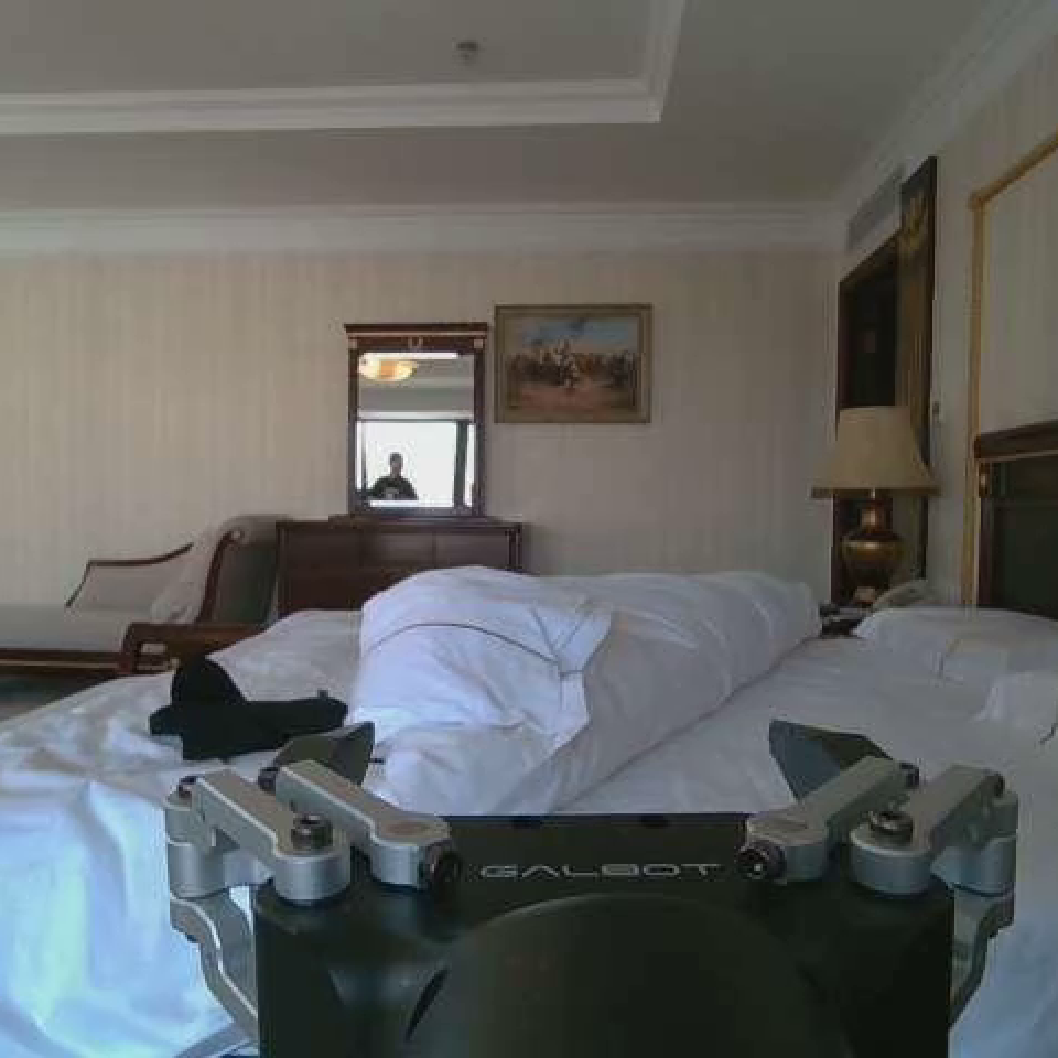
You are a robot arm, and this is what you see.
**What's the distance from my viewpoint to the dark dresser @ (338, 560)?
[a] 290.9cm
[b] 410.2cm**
b

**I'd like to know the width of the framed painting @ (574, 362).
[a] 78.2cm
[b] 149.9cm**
a

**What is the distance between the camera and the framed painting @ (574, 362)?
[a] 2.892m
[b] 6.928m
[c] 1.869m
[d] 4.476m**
d

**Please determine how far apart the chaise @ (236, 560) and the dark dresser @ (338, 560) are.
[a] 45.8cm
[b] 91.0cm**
a

